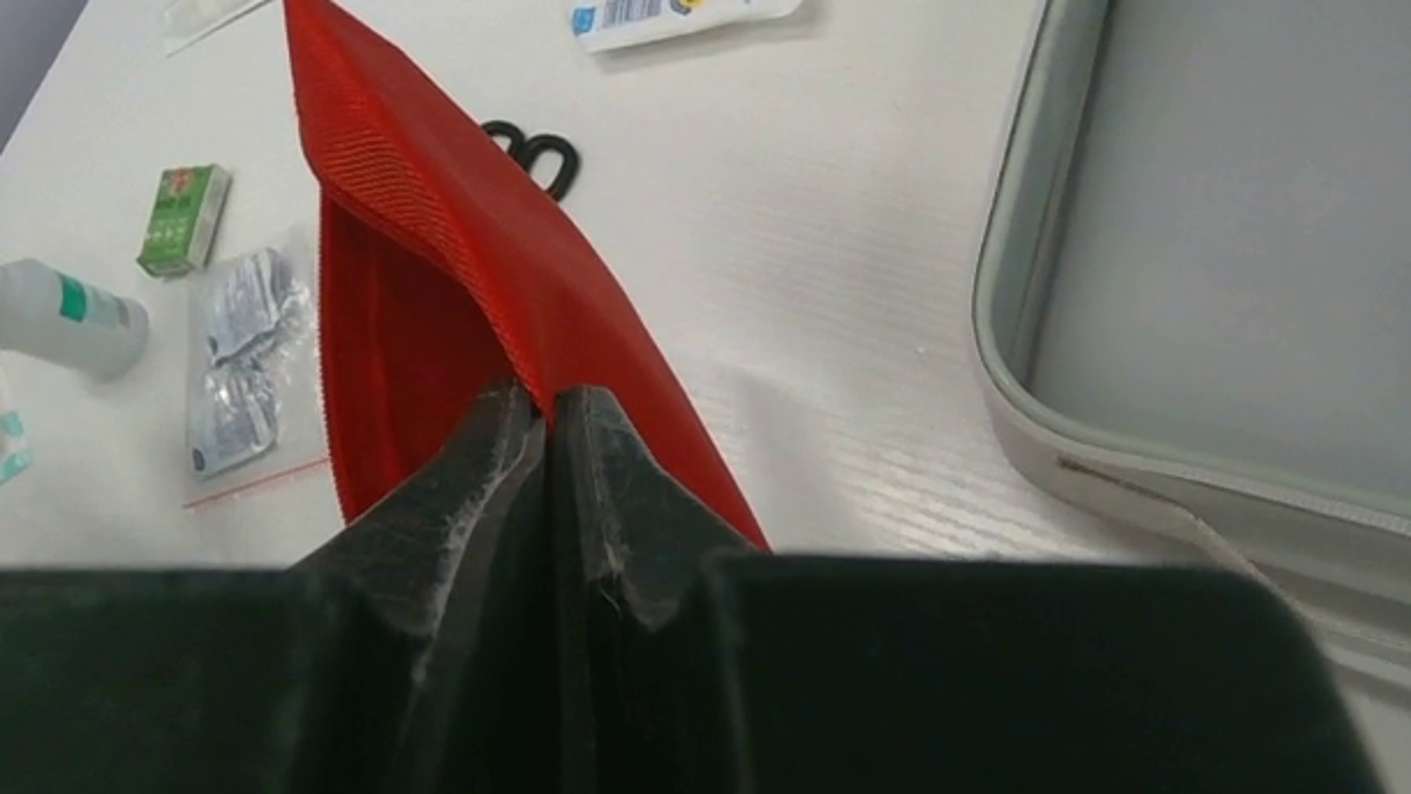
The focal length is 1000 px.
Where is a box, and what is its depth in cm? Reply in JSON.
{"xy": [1308, 177], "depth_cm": 30.8}
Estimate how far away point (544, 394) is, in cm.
13.3
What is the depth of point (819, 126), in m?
0.395
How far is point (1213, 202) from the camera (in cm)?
31.9
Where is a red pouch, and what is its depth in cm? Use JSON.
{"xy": [419, 200], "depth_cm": 16.8}
